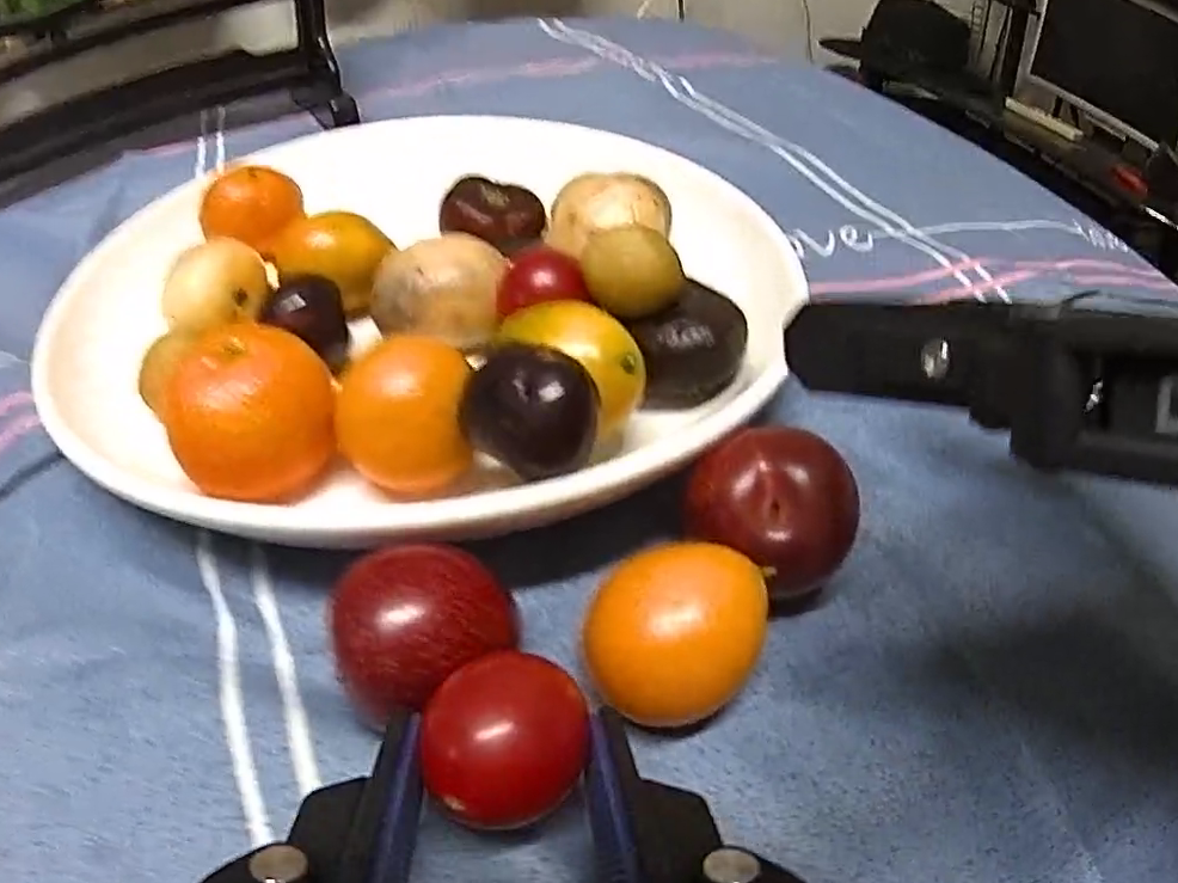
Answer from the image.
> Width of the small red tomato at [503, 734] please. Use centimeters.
2.6
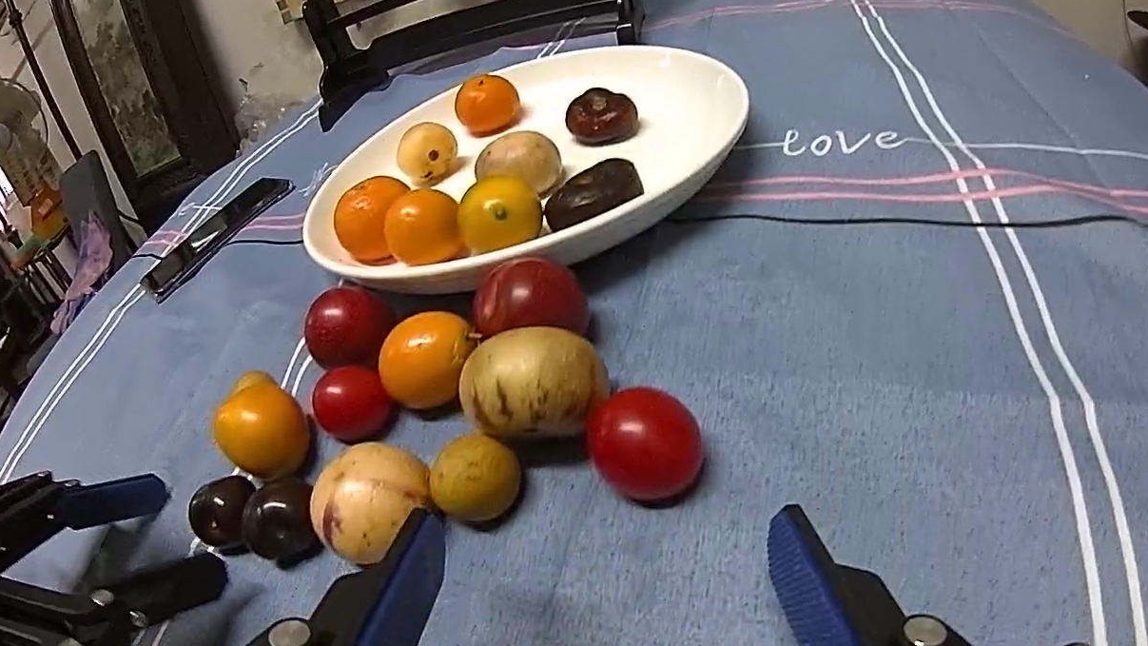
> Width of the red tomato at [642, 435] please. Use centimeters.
3.3
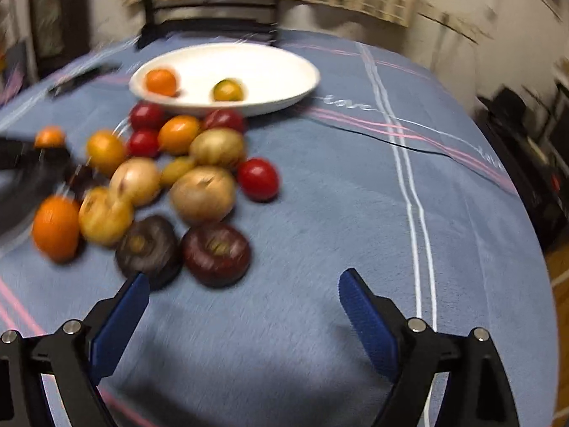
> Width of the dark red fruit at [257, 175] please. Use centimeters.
2.8
